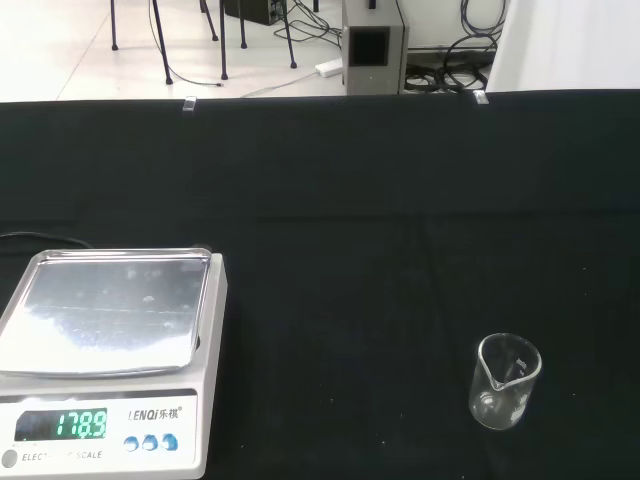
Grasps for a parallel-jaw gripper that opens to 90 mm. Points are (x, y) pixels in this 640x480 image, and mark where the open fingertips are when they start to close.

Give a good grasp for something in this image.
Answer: [[461, 362], [545, 392]]

